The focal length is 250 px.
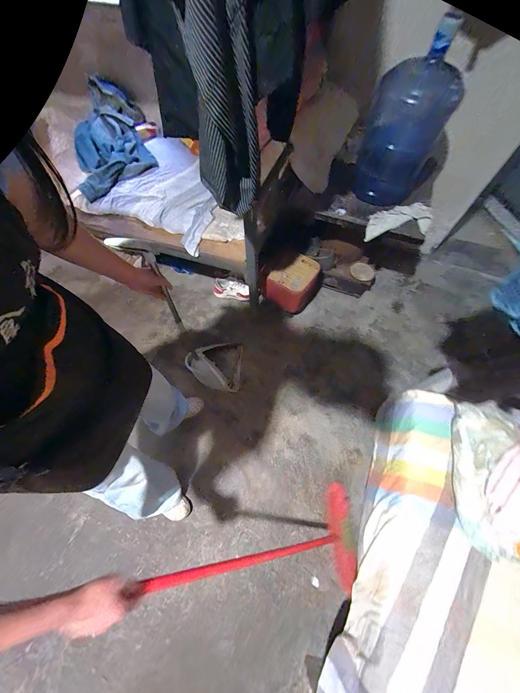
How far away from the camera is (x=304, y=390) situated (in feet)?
4.26

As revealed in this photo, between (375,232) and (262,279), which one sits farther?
(262,279)

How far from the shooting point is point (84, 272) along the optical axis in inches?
51.24

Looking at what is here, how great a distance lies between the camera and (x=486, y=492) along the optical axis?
0.60 meters

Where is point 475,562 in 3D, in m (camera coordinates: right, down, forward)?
(0.535, 0.536, 0.619)

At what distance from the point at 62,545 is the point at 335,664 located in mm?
1087

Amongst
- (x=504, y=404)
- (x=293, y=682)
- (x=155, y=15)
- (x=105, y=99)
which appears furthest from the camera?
(x=105, y=99)

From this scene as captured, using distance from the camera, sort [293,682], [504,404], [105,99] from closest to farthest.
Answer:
[504,404]
[293,682]
[105,99]

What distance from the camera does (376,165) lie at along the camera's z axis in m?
1.24

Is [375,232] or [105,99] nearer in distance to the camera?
[375,232]

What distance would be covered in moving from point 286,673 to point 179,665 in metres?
0.37

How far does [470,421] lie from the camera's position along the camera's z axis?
27.61 inches

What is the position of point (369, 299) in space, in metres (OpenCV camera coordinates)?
(0.659, -0.284, 1.508)

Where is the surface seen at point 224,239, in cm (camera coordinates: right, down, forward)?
(-16.4, -49.5, 115.1)

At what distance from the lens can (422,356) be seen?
1.32 metres

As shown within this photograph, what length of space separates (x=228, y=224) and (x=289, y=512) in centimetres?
131.8

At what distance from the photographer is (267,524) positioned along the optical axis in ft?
3.42

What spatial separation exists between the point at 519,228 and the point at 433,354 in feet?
2.10

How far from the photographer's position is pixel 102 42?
4.011 ft

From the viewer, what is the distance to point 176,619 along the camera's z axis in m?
0.93

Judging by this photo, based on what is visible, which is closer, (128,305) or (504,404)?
(504,404)

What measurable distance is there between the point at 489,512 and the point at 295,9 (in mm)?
1116

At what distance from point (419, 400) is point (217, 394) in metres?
0.90
